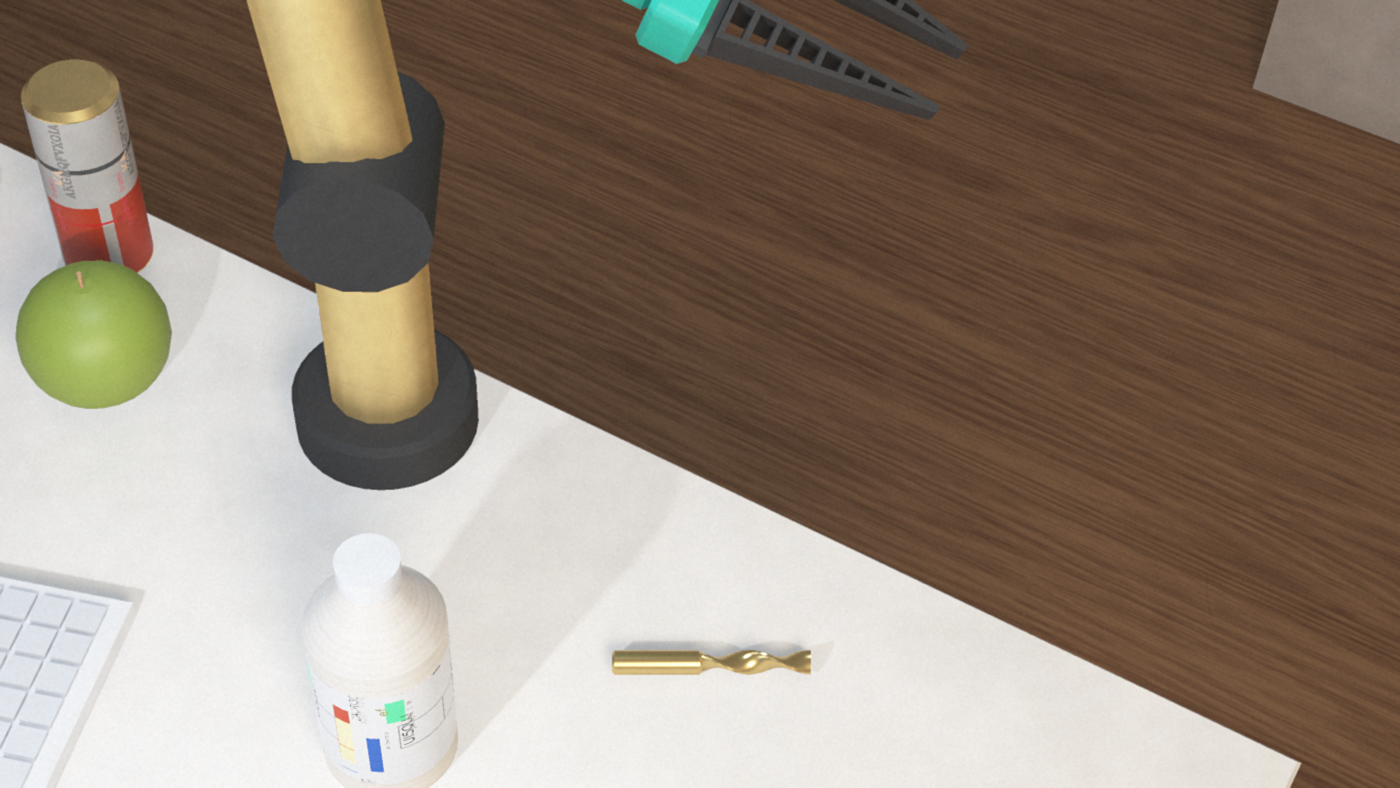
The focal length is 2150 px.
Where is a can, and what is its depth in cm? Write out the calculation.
Position in the image: (88, 164)
Edge pixels: (42, 179), (134, 159)
Size in pixels = sqrt((134 - 42)^2 + (179 - 159)^2) = 94 px
Real size: about 5.2 cm
Depth = focal length * real size / size in pixels = 2150 * 5.2 / 94 = 118.9 cm
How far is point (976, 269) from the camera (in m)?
2.478
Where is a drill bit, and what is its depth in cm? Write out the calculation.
Position in the image: (704, 662)
Edge pixels: (612, 662), (810, 662)
Size in pixels = 810 - 612 = 198 px
Real size: about 10.2 cm
Depth = focal length * real size / size in pixels = 2150 * 10.2 / 198 = 110.8 cm
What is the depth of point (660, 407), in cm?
232.2
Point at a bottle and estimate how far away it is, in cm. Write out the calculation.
Position in the image: (381, 669)
Edge pixels: (308, 668), (450, 655)
Size in pixels = sqrt((450 - 308)^2 + (668 - 655)^2) = 143 px
Real size: about 6.5 cm
Depth = focal length * real size / size in pixels = 2150 * 6.5 / 143 = 97.7 cm
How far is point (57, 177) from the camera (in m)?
1.209
